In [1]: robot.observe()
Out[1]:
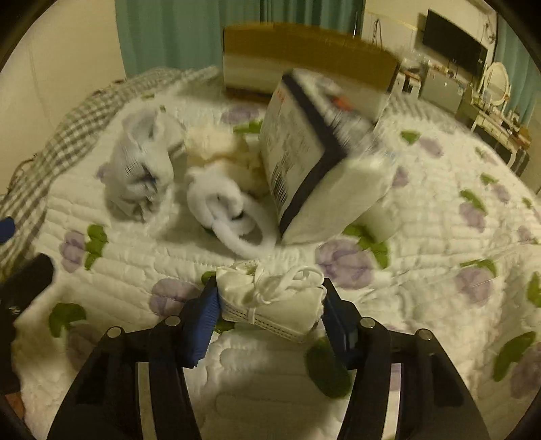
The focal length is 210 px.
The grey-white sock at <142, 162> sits 11.0 cm from the camera.
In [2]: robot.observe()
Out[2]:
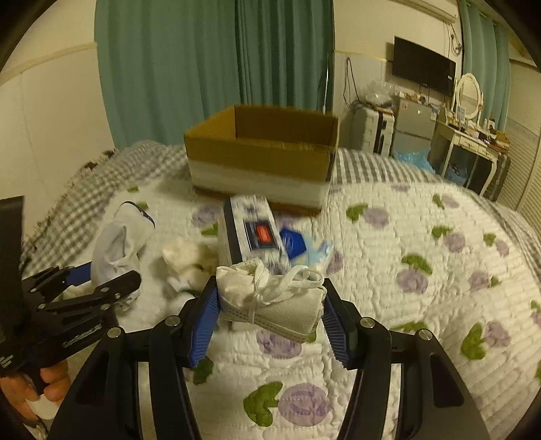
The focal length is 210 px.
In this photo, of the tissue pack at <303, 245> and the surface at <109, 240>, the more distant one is the tissue pack at <303, 245>.
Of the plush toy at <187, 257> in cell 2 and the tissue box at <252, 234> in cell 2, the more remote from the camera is the plush toy.
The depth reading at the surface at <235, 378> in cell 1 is 9.1 cm.
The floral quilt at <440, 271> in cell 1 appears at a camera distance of 13.1 cm.
